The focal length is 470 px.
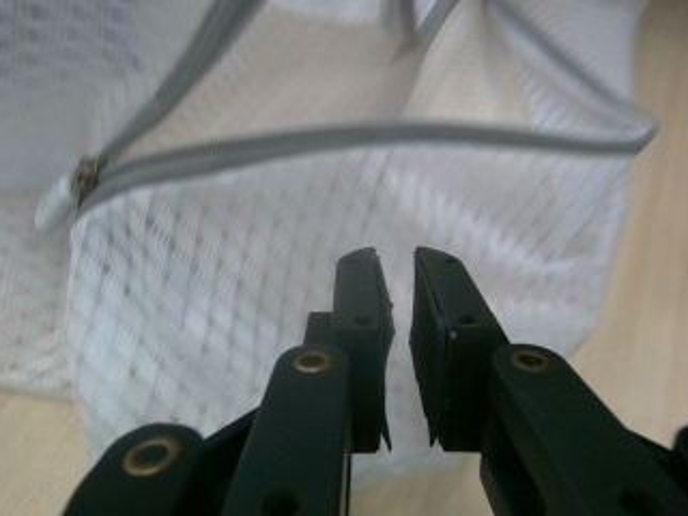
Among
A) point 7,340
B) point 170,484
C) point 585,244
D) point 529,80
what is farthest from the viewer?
point 529,80

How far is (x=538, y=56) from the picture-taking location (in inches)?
8.10

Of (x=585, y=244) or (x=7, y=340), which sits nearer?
(x=7, y=340)

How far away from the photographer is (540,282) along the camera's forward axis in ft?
0.51

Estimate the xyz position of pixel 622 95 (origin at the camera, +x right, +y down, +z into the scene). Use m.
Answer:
(0.125, -0.073, 0.206)

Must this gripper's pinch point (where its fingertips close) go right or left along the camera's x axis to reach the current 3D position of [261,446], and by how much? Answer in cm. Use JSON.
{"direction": "left", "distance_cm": 2.0}

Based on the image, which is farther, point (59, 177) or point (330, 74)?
point (330, 74)

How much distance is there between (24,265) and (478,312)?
0.448ft

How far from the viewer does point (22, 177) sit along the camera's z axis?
151mm

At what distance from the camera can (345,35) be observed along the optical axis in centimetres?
20.3

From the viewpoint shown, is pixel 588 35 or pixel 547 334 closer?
pixel 547 334

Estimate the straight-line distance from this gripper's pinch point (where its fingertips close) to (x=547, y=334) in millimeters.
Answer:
64

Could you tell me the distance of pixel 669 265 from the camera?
17.2cm

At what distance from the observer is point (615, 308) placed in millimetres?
160

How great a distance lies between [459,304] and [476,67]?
15.3cm

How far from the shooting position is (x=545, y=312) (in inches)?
5.92

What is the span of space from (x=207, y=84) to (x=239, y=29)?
3.0cm

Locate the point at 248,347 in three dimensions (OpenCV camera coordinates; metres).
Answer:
(-0.023, 0.021, 0.112)

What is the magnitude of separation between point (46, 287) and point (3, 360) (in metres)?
0.02

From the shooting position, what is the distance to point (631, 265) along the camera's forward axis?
0.557ft

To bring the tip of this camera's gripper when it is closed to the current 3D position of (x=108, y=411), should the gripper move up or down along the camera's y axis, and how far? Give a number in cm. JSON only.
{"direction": "down", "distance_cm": 2.7}

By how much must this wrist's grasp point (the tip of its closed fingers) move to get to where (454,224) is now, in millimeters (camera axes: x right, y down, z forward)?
(26, -19, 41)

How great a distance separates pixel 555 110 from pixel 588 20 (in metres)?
0.07

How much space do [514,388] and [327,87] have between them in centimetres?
15.6

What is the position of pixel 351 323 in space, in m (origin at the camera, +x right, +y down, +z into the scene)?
(0.001, 0.011, 0.075)

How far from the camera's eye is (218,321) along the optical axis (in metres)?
0.12

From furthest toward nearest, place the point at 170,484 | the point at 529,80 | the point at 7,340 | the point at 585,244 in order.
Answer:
the point at 529,80 > the point at 585,244 > the point at 7,340 > the point at 170,484
